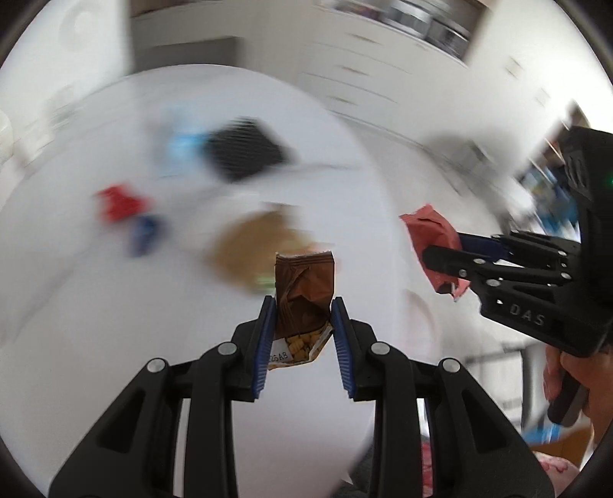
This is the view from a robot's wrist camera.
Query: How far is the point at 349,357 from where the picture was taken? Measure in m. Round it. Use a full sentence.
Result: The point at 349,357 has a depth from the camera of 0.08 m.
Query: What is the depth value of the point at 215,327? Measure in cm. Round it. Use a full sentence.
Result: Along the camera's viewing axis, the point at 215,327 is 23 cm out.
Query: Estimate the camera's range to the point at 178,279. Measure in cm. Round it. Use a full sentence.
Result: Along the camera's viewing axis, the point at 178,279 is 24 cm out.
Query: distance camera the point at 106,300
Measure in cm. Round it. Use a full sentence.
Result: The point at 106,300 appears at a camera distance of 21 cm.
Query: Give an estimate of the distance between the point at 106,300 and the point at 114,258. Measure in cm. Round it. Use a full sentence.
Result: Between the point at 106,300 and the point at 114,258, the distance is 6 cm.
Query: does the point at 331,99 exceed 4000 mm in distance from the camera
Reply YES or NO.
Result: NO
